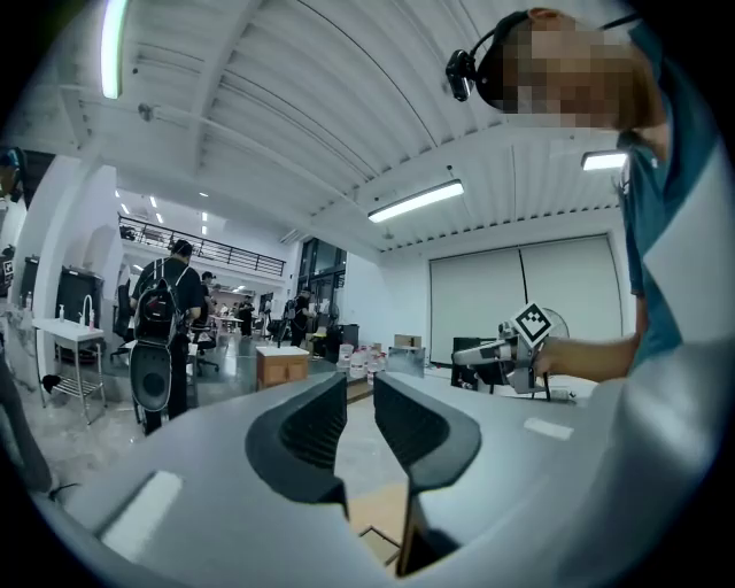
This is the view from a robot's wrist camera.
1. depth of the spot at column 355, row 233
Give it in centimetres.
335.6 centimetres.
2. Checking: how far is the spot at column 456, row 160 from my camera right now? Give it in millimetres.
1390 millimetres.
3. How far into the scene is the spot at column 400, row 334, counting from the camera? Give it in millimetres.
3685 millimetres.
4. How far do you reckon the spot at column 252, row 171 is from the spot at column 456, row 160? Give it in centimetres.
239.9 centimetres.
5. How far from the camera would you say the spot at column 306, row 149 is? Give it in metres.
1.487 metres.
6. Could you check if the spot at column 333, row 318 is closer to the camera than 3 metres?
No.
